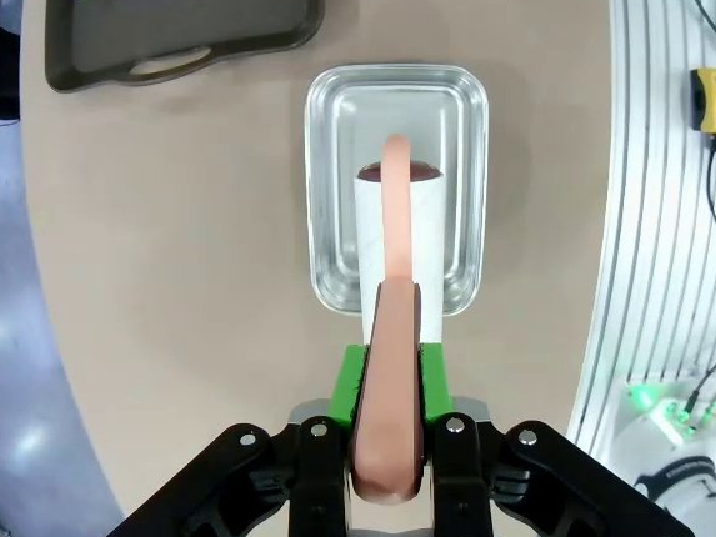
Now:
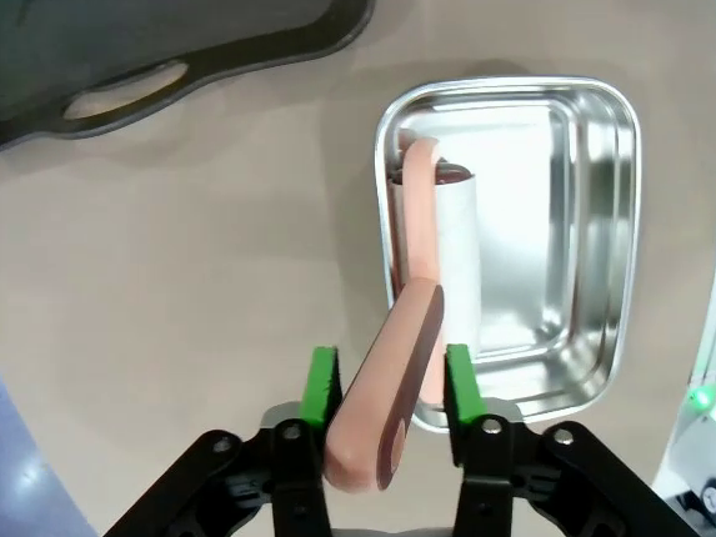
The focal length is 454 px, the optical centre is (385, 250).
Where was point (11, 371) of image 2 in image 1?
[49, 258]
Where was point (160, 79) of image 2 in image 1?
[194, 55]
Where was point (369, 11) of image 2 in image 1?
[318, 23]
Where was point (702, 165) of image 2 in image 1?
[585, 146]
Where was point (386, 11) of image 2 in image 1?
[338, 24]
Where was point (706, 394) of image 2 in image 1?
[649, 395]
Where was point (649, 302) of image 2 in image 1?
[536, 256]
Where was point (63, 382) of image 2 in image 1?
[88, 268]
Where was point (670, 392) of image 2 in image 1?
[567, 349]
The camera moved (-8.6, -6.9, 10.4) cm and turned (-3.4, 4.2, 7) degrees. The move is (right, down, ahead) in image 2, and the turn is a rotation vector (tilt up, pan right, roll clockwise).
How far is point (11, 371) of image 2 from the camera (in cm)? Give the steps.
In image 1: (49, 258)
Lens distortion: too large to triangulate
Depth ≈ 28.3 cm
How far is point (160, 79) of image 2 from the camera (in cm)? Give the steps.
In image 1: (194, 55)
Lens distortion: too large to triangulate
Depth ≈ 22.1 cm
